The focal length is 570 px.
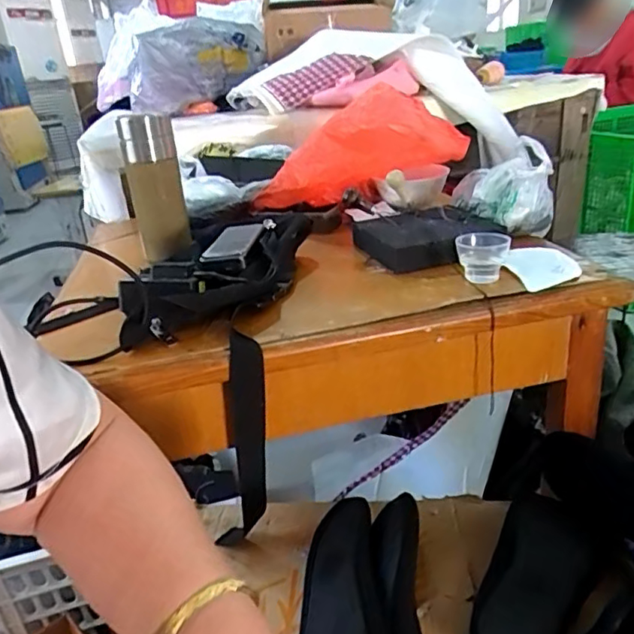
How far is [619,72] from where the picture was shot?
219.7cm

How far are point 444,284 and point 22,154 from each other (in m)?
2.438

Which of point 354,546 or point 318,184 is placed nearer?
point 354,546

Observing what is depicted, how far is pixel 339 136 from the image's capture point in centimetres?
84.6

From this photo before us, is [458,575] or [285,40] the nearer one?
[458,575]

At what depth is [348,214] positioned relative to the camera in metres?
0.854

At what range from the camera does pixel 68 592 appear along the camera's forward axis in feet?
2.605

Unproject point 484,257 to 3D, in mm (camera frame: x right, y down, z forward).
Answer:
(176, -63, 594)

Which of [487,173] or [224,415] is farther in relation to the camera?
[487,173]

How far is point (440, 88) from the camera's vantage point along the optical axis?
3.461 feet

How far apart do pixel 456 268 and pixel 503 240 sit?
0.189 feet

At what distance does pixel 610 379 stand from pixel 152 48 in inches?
47.93

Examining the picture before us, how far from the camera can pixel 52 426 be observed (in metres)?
0.312

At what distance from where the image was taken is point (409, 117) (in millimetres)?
771

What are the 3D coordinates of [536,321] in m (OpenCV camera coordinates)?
(0.224, 0.005, 0.574)

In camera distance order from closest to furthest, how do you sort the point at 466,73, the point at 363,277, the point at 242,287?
the point at 242,287, the point at 363,277, the point at 466,73

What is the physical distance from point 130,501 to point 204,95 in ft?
3.848

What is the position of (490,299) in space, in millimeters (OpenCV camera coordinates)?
(171, -17, 555)

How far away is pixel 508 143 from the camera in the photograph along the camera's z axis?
1080mm

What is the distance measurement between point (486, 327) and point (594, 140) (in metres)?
1.398

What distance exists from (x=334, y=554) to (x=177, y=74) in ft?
3.688

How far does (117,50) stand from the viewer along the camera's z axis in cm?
171.0

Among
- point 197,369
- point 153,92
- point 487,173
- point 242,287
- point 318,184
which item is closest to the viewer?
point 197,369
